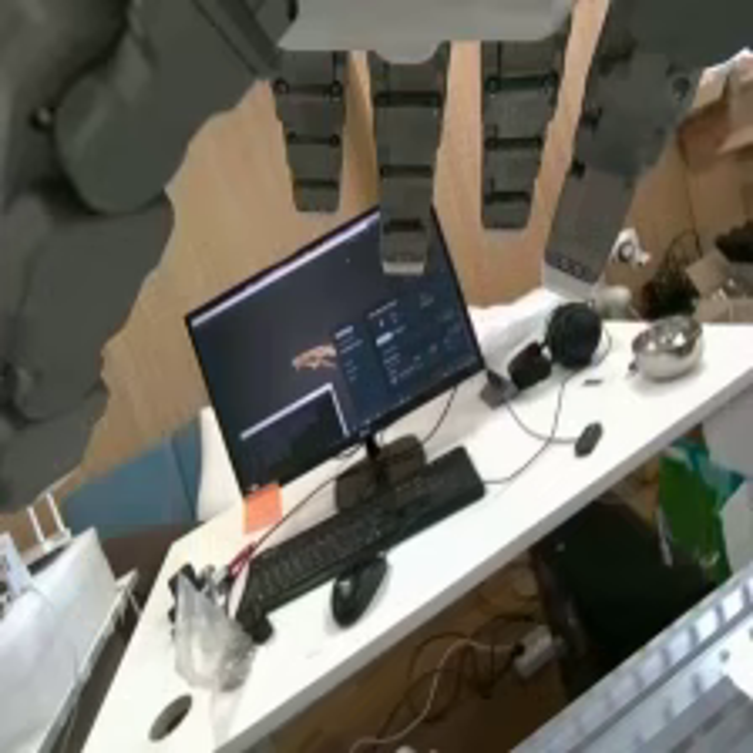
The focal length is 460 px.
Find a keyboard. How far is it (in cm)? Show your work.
Pixel: (448, 485)
Opposite edges: (242, 596), (472, 470)
Span in pixels = sqrt((472 - 242)**2 + (596 - 470)**2) = 262 px
Actual span ~ 42.9 cm
Distance from the camera = focal length * actual span / span in pixels = 460 * 42.9 / 262 = 75.3 cm
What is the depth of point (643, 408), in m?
0.74
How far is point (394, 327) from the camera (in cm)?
94.9
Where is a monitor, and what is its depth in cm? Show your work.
Pixel: (310, 358)
Opposite edges: (216, 405), (454, 280)
Span in pixels = sqrt((454 - 216)**2 + (405 - 280)**2) = 269 px
Actual span ~ 52.2 cm
Distance from the camera = focal length * actual span / span in pixels = 460 * 52.2 / 269 = 89.3 cm
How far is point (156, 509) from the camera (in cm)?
226.8
